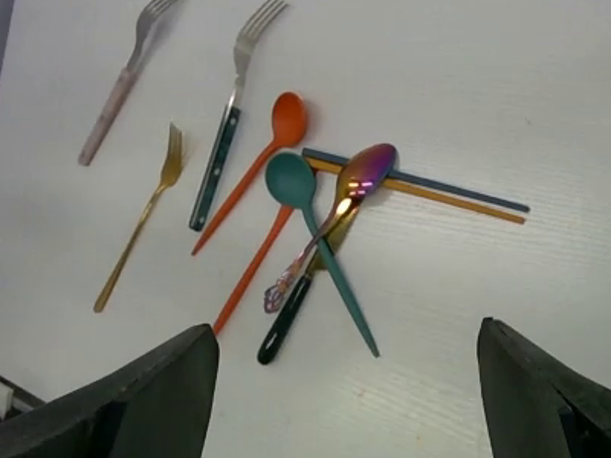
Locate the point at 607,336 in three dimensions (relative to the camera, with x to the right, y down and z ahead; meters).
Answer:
(0.182, 0.065, 0.345)

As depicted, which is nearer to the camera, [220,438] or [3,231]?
[220,438]

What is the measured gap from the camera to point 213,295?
21.20 inches

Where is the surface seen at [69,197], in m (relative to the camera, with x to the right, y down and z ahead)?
(-0.251, -0.033, 0.677)

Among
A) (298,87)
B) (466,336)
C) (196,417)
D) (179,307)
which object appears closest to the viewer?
(196,417)

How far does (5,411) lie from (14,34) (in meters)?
0.446

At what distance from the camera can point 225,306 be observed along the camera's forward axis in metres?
0.525

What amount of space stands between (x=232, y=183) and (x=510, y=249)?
0.836ft

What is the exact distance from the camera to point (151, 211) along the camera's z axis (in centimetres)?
59.5

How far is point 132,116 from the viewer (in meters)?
0.628

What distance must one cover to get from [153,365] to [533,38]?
14.38 inches

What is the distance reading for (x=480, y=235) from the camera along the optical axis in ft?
1.310

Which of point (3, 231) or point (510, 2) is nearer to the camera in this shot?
point (510, 2)

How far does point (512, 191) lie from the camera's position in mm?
390

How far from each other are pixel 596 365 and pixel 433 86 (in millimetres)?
222

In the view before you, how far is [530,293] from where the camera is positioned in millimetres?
375

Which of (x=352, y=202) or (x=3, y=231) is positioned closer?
(x=352, y=202)

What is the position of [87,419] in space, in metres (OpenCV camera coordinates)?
(-0.031, 0.027, 0.088)

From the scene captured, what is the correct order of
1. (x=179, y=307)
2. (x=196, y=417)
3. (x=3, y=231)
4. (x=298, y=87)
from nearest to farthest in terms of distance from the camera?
(x=196, y=417) < (x=298, y=87) < (x=179, y=307) < (x=3, y=231)

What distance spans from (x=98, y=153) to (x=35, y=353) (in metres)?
0.232

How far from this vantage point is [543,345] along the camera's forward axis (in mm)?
367

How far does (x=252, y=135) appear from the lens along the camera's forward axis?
0.530 meters

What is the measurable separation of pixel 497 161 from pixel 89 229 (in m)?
0.435
